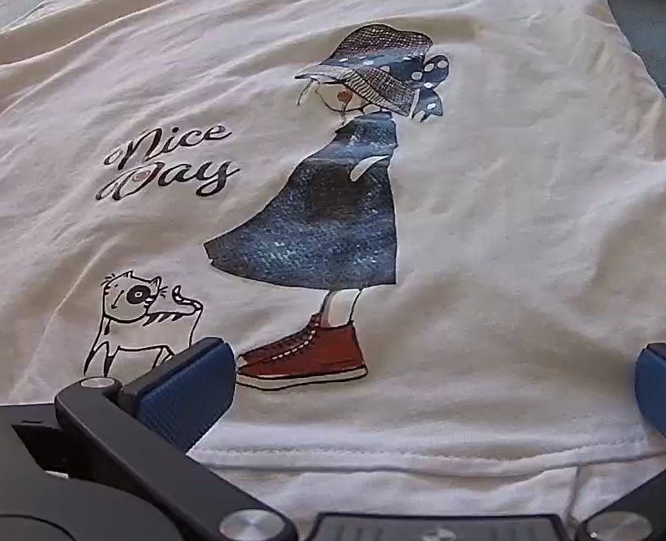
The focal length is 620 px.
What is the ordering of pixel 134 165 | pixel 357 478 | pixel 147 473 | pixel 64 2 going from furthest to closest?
pixel 64 2 > pixel 134 165 > pixel 357 478 > pixel 147 473

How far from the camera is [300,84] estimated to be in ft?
0.88

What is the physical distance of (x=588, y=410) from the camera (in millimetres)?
141

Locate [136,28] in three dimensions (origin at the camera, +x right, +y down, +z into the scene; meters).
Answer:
(-0.140, -0.160, 0.393)

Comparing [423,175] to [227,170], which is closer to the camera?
[423,175]

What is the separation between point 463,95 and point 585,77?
0.161 ft

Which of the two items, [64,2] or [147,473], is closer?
[147,473]

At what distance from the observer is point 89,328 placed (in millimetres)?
210

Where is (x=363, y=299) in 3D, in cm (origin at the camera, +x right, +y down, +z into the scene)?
(0.9, 0.9, 18.3)

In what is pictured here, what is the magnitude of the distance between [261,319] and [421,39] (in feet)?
0.52

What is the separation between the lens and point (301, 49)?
0.29 meters

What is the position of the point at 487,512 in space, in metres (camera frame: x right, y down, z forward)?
(0.033, 0.055, 0.130)

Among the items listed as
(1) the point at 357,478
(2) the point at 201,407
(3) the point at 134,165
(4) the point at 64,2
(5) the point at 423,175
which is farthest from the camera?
(4) the point at 64,2

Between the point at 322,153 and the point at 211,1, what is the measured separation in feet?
0.73

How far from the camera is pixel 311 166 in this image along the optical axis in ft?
0.75

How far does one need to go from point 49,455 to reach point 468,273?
0.13 metres

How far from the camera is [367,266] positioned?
19.2 cm

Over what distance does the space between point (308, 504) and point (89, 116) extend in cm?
25.5

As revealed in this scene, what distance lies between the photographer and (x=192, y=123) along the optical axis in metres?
0.27

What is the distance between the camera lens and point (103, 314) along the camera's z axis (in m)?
0.21

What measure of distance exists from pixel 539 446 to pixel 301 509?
59 mm

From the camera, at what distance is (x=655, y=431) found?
0.430 ft

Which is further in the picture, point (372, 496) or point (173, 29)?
point (173, 29)
